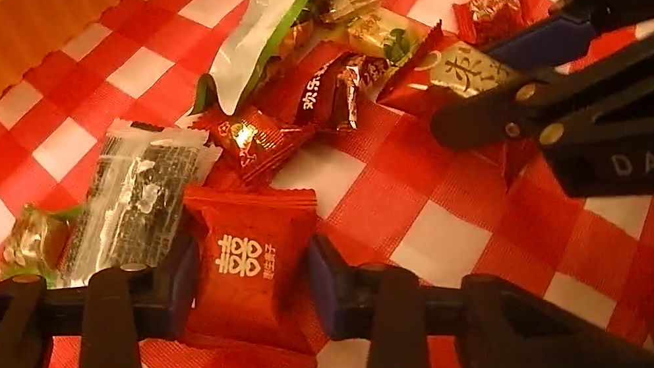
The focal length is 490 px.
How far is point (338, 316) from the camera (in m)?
0.096
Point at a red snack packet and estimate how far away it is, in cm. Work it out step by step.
Location: (258, 237)
Endpoints: (244, 341), (250, 193)
Apparent size = √((250 - 244)² + (341 - 193)²) = 148 px
True size ≈ 4.7 cm
Depth = focal length × true size / apparent size = 490 × 4.7 / 148 = 15.6 cm
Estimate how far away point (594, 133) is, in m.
0.089
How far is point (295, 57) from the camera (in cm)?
20.8
